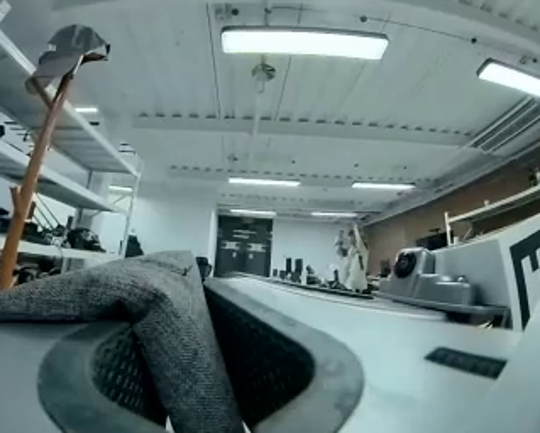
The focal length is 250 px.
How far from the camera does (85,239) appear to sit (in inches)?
65.50

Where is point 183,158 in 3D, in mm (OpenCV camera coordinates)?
(-1553, -1049, 4399)

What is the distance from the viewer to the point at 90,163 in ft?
6.52

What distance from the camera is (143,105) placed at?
8.853ft

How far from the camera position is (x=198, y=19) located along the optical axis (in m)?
1.55

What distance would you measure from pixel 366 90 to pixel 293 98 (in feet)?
2.61

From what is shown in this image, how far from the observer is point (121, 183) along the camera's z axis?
5151mm

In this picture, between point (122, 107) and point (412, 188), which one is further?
point (412, 188)

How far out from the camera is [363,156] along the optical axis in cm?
430.3

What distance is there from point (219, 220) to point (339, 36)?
4731 mm

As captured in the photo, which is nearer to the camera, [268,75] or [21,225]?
[21,225]

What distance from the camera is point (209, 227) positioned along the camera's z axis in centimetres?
554.1

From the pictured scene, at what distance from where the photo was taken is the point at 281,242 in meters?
5.74

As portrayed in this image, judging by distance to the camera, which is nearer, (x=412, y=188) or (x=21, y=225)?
(x=21, y=225)

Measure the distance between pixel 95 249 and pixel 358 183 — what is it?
4353mm

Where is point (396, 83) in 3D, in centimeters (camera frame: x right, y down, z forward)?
(140.0, -129.1, 245.7)

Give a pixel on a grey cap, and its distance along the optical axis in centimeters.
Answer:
[68, 46], 41.1 centimeters

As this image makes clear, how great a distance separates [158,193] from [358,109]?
4.39 metres
